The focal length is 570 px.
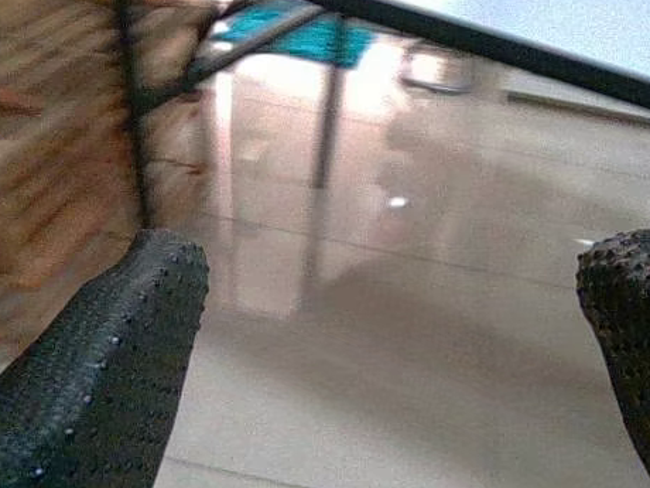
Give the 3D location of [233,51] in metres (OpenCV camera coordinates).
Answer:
(-0.141, -0.299, 0.884)

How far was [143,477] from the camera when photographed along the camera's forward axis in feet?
0.259

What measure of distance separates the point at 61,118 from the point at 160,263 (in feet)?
2.697

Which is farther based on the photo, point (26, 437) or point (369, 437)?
point (369, 437)

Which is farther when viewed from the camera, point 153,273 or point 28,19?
point 28,19

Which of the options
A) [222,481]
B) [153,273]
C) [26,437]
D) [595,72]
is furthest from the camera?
[222,481]

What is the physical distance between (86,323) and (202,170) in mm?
1258

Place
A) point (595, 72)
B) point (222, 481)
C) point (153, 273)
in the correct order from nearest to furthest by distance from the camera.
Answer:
point (153, 273) < point (595, 72) < point (222, 481)

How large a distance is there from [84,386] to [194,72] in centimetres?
85.3

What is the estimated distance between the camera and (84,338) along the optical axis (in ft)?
0.225

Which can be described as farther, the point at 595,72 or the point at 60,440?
the point at 595,72

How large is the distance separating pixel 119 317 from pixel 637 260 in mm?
75

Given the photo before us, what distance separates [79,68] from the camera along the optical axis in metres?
0.881

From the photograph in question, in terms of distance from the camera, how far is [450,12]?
477 mm

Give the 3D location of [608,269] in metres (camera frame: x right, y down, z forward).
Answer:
(0.046, 0.004, 0.090)

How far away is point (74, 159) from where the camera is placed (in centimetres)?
85.0

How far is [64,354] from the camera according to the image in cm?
6.7

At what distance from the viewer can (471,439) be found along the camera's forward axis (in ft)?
3.052

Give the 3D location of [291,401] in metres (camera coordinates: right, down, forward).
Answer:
(-0.053, 0.253, 0.948)

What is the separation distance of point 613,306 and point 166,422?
7.0 centimetres

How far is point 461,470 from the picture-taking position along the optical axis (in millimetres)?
892

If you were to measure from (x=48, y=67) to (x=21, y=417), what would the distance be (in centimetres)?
92.9

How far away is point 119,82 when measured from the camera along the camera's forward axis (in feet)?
2.723
